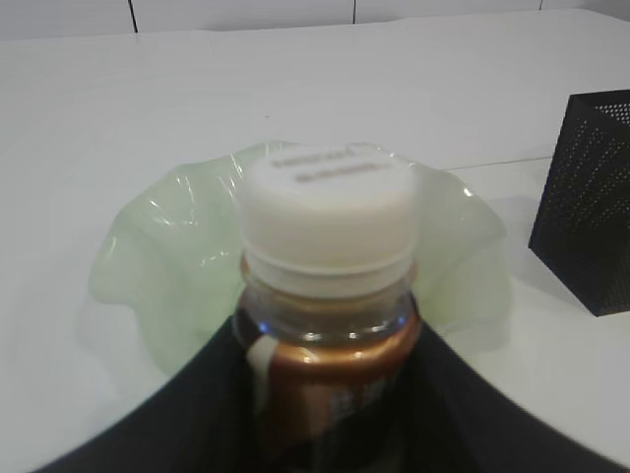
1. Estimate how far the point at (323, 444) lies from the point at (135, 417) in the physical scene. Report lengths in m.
0.032 m.
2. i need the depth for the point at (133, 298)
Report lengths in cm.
23.8 cm.
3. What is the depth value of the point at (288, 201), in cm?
7.8 cm.
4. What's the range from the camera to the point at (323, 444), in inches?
3.4 in.
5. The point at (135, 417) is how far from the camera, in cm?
7.6 cm.
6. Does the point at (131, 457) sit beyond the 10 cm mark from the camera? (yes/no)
No.
